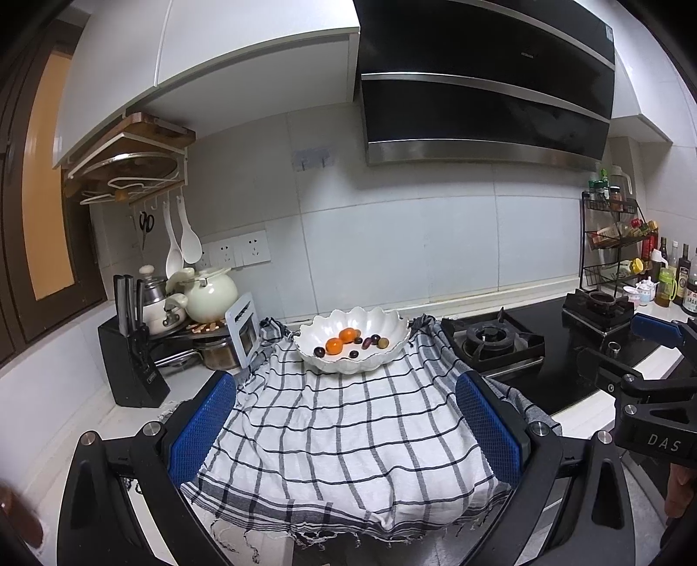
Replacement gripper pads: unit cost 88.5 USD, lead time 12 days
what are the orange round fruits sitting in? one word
bowl
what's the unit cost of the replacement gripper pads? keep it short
88.5 USD
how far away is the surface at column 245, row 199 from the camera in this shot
approximately 0.689 m
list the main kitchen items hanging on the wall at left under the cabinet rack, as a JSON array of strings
["scissors", "white spoon", "white ladle"]
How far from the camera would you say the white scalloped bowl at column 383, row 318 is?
approximately 0.734 m
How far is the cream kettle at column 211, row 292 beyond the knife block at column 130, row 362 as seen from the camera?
approximately 0.170 m
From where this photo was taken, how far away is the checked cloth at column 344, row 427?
approximately 0.426 m
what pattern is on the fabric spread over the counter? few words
dark checks on white
